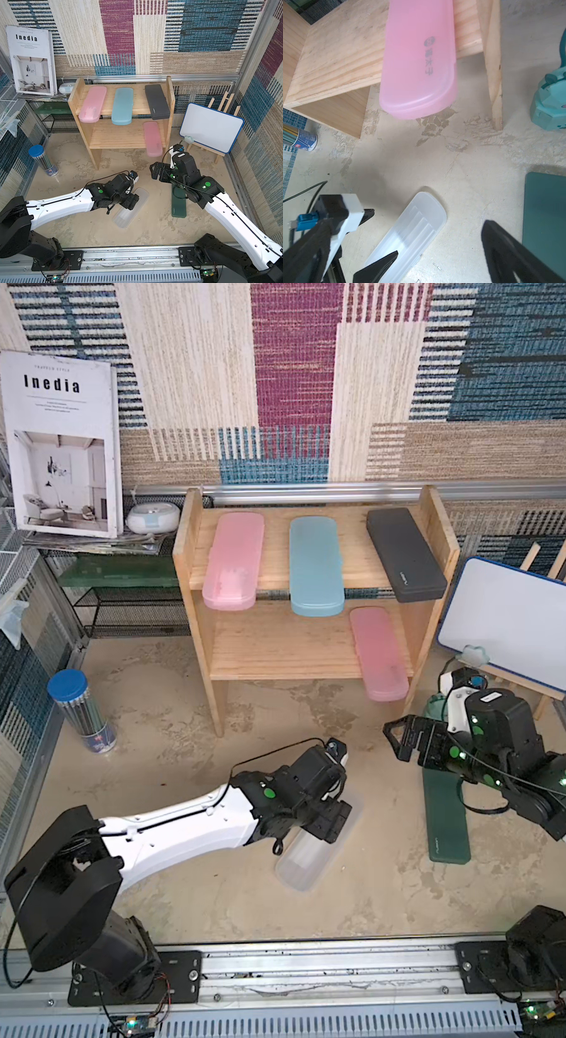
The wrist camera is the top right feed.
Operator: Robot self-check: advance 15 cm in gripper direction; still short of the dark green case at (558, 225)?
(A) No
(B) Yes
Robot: A
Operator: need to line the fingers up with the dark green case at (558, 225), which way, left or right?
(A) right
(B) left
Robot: A
